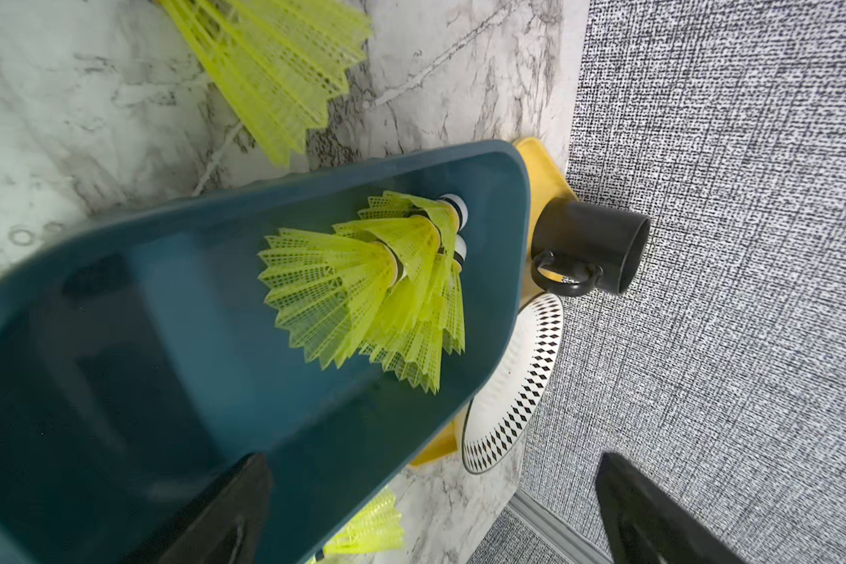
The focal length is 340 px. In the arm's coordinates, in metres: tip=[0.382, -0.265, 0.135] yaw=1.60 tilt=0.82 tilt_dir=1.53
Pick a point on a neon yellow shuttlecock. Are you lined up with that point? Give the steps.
Neon yellow shuttlecock: pixel (330, 276)
Spot straight below the gripper: (247, 299)
Offset right in the picture: about 0.027 m
Offset up in the picture: about 0.015 m
Picture right, in the arm's axes = (cos(yaw), sin(yaw)) = (cos(1.60), sin(1.60)) = (-0.029, 1.000)
Picture up, in the arm's axes = (-sin(yaw), cos(yaw)) = (-1.000, -0.029)
Move = offset right * picture right + offset up * picture up = 0.027 * (-0.029, 1.000) + 0.015 * (-1.000, -0.029) = (-0.016, 0.027) m
Goal = tip + move = (0.382, -0.265) + (-0.016, 0.027) = (0.366, -0.238) m
Distance to move = sqrt((-0.016)^2 + 0.027^2) = 0.031 m
Lined up (within 0.02 m)? 0.031 >= 0.02, so no
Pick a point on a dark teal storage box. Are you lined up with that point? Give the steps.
Dark teal storage box: pixel (118, 370)
Spot straight below the gripper: (247, 299)
Offset right in the picture: about -0.052 m
Offset up in the picture: about -0.005 m
Picture right, in the arm's axes = (cos(yaw), sin(yaw)) = (cos(1.60), sin(1.60)) = (-0.029, 1.000)
Picture up, in the arm's axes = (-sin(yaw), cos(yaw)) = (-1.000, -0.029)
Move = offset right * picture right + offset up * picture up = -0.052 * (-0.029, 1.000) + (-0.005) * (-1.000, -0.029) = (0.007, -0.052) m
Goal = tip + move = (0.382, -0.265) + (0.007, -0.052) = (0.389, -0.317) m
Distance to move = sqrt(0.007^2 + (-0.052)^2) = 0.052 m
Lined up (within 0.02 m)? 0.052 >= 0.02, so no
